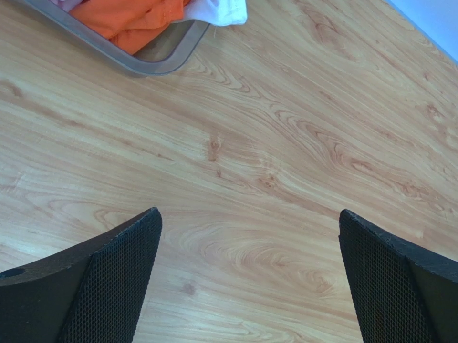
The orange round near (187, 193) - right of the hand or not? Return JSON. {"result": null}
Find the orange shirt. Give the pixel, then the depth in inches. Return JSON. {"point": [131, 17], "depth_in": 11.9}
